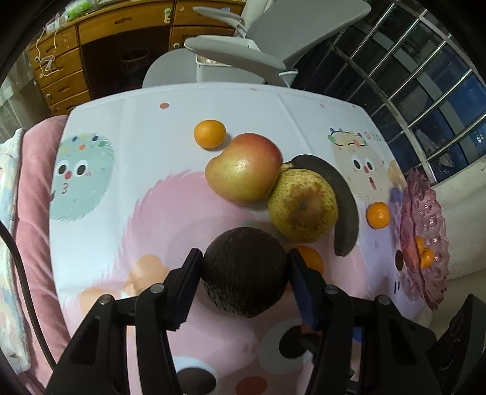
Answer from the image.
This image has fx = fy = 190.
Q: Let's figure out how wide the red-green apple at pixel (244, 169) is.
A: Close to 6.3 centimetres.
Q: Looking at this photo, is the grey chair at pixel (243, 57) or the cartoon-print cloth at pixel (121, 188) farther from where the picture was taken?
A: The grey chair lies farther out.
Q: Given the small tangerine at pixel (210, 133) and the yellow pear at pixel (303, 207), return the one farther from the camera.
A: That would be the small tangerine.
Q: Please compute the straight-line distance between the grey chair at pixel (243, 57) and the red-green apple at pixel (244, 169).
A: I get 31.4 centimetres.
